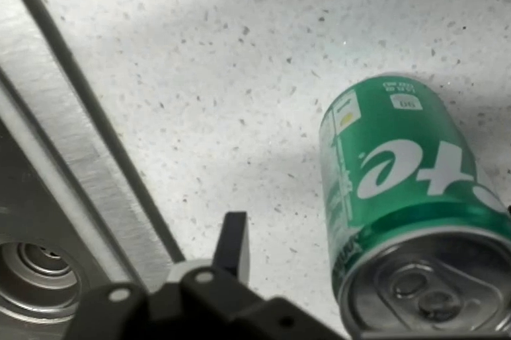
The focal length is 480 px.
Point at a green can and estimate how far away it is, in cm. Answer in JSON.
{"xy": [432, 274], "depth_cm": 12.8}
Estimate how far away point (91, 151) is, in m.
0.23
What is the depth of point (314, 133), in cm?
22.2
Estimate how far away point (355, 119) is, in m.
0.18
